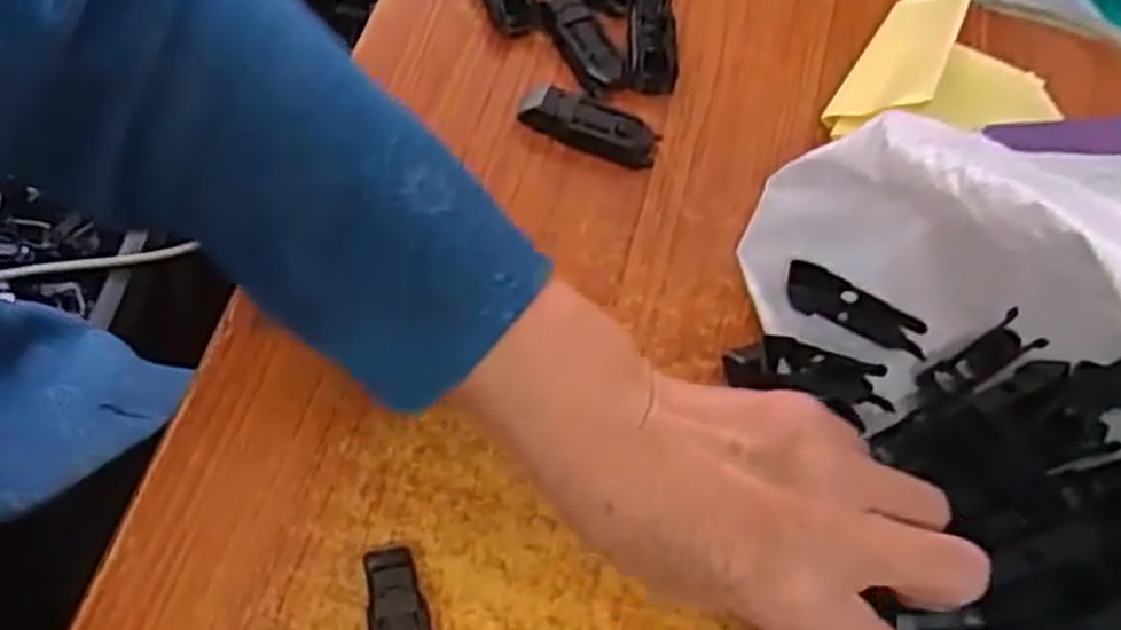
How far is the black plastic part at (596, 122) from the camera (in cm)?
44.1
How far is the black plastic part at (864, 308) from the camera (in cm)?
40.0
